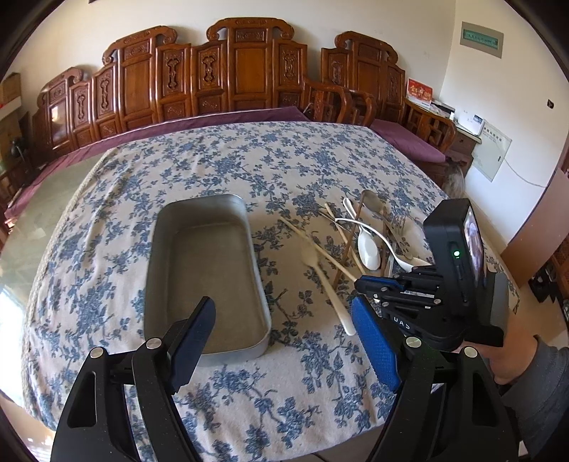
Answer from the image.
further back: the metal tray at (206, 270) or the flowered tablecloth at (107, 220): The flowered tablecloth
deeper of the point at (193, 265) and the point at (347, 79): The point at (347, 79)
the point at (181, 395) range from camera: 6.5 in
